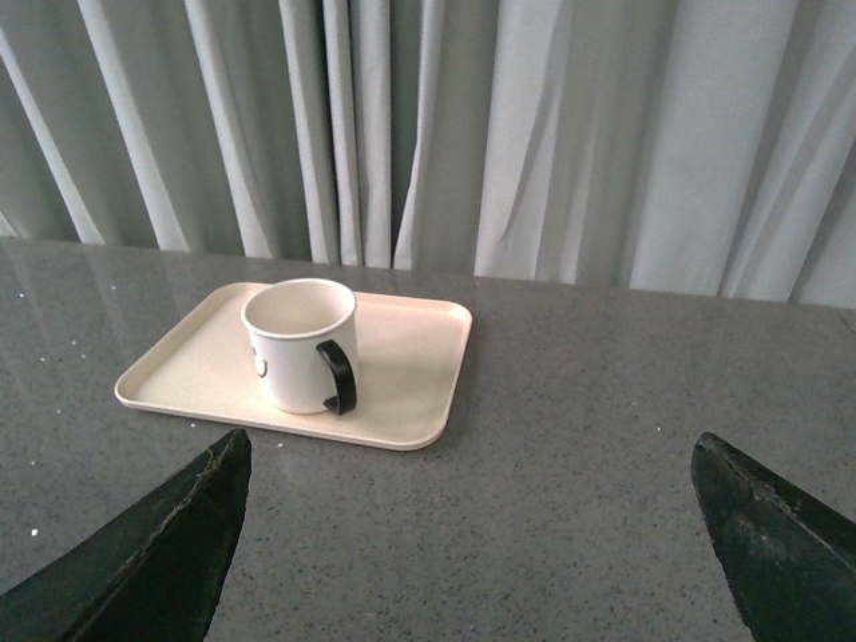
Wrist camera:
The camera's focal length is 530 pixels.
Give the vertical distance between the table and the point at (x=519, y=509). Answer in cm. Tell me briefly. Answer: Relative to the table, the height of the point at (x=519, y=509) is 0.0 centimetres.
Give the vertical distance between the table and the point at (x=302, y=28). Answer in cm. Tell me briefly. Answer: Relative to the table, the height of the point at (x=302, y=28) is 28.2 centimetres.
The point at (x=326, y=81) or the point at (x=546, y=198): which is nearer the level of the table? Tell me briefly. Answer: The one that's lower is the point at (x=546, y=198).
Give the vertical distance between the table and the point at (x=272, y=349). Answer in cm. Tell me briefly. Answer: Measured up from the table, the point at (x=272, y=349) is at 7.7 centimetres.
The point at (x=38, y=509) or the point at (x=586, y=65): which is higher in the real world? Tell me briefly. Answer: The one that's higher is the point at (x=586, y=65).
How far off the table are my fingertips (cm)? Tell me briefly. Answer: The fingertips are 23.9 centimetres off the table.
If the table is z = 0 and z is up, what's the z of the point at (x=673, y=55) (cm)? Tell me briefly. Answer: Measured up from the table, the point at (x=673, y=55) is at 26.1 centimetres.
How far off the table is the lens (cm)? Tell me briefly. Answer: The camera is 31.2 centimetres above the table.
